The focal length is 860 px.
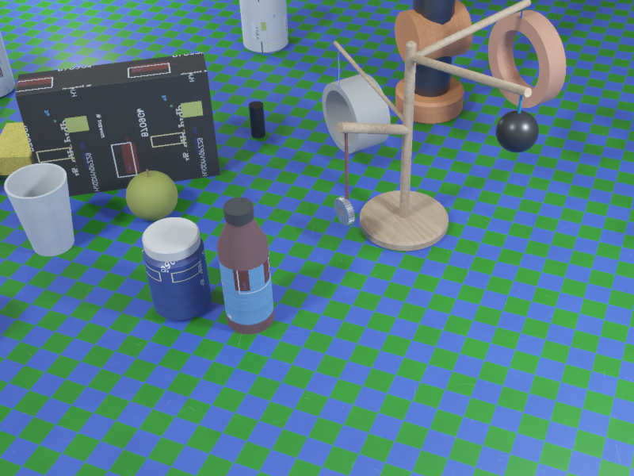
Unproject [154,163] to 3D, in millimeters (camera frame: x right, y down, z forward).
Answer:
(-214, -98, 1134)

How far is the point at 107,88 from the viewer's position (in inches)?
41.48

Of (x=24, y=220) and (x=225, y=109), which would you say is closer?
(x=24, y=220)

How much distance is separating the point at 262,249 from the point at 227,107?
0.483m

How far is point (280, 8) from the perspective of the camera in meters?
1.389

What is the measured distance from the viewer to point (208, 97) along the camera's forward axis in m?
1.089

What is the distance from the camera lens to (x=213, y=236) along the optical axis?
1067mm

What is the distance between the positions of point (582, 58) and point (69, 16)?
0.904m

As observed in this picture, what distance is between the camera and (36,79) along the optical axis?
3.491 ft

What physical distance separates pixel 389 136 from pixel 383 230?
22.9cm

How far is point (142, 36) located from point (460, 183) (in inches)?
26.39

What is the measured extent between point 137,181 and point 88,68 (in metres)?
0.158

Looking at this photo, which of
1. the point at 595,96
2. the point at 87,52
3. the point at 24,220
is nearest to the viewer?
the point at 24,220

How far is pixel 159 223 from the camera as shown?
3.037 ft

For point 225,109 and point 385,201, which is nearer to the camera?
point 385,201

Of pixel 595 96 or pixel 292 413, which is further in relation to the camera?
pixel 595 96

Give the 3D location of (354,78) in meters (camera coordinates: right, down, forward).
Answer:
(0.049, -0.205, 1.114)

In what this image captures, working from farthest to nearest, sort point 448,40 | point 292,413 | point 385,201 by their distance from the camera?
point 385,201 → point 448,40 → point 292,413

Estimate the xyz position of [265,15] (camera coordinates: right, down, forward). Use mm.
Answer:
(-83, -357, 1382)

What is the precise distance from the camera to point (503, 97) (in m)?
1.300

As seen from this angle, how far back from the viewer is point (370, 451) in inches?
32.03

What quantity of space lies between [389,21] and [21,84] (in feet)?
2.283

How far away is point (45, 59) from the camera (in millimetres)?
1439
